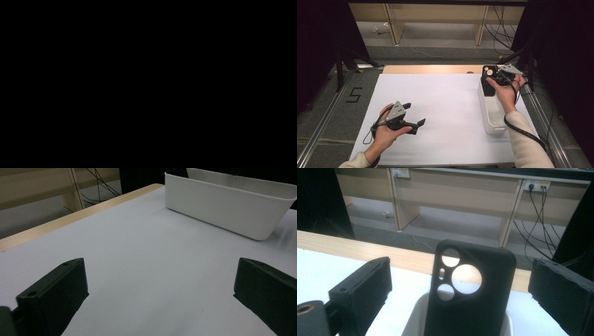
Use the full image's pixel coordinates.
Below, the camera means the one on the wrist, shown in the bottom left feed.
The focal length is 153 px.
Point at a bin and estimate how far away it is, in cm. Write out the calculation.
Pixel: (228, 206)
Endpoints: (165, 194), (284, 213)
Span in the image = √((284 - 165)² + (213 - 194)²) = 121 px
Real span ≈ 25.8 cm
Distance from the camera = focal length · real span / span in the image = 153 · 25.8 / 121 = 32.6 cm
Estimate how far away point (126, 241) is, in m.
0.328
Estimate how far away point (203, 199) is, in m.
0.352
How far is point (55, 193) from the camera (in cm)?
144.0
